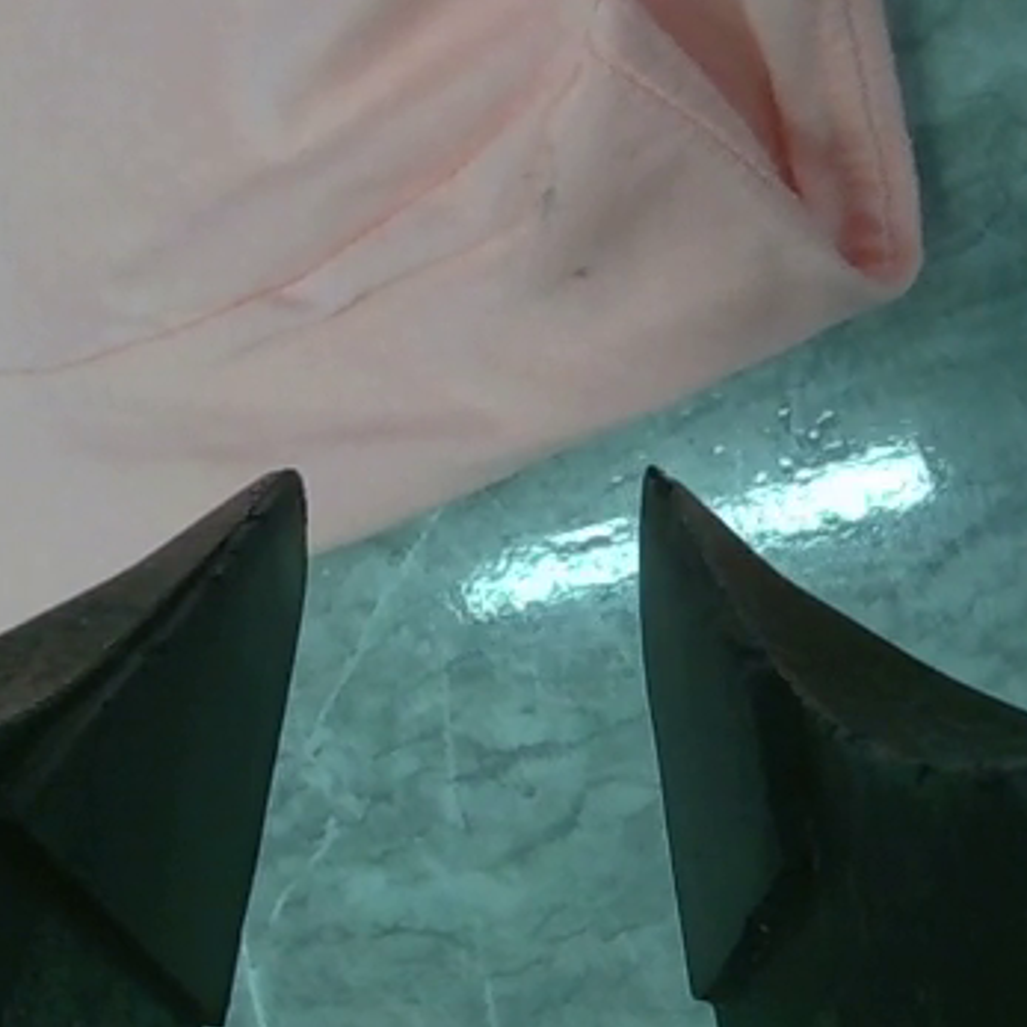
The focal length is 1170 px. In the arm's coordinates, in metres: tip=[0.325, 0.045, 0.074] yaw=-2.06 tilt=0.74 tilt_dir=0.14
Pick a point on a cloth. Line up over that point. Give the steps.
Cloth: at (338, 66)
Going straight down, the gripper lands at: (622, 391)
Offset right in the picture: about -0.063 m
Offset up in the picture: about 0.049 m
Picture right, in the arm's axes = (cos(yaw), sin(yaw)) = (cos(-2.06), sin(-2.06)) = (-0.470, -0.883)
Picture up, in the arm's axes = (-sin(yaw), cos(yaw)) = (0.883, -0.470)
Move = offset right * picture right + offset up * picture up = -0.063 * (-0.470, -0.883) + 0.049 * (0.883, -0.470) = (0.073, 0.033) m
Target = tip + move = (0.325, 0.045) + (0.073, 0.033) = (0.398, 0.078) m
Distance to move = sqrt(0.073^2 + 0.033^2) = 0.080 m
Already lined up (within 0.02 m)? 0.080 >= 0.02, so no
